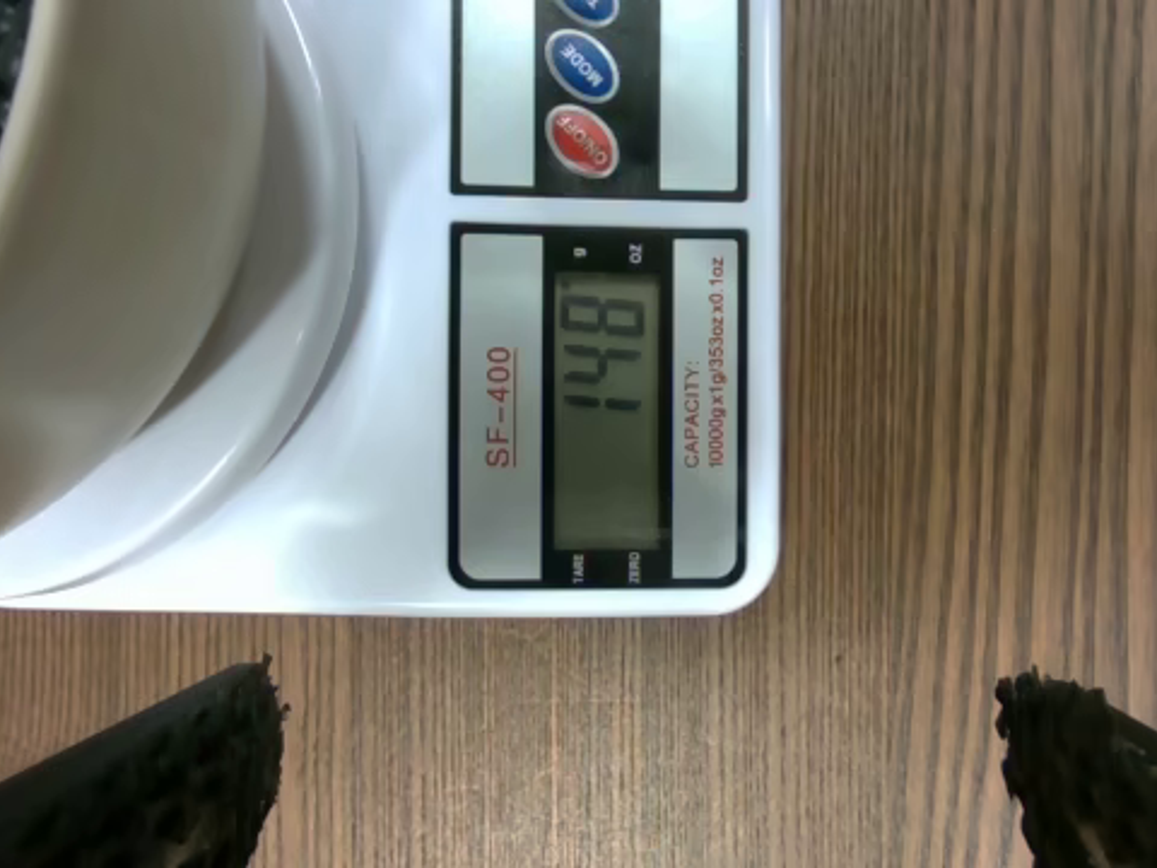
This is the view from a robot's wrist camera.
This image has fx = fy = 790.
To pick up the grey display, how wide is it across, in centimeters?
~2.0 cm

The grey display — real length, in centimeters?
~5.1 cm

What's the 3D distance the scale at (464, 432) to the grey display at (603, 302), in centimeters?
~3.6 cm

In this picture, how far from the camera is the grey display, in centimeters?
~14.7 cm

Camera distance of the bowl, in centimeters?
~7.7 cm

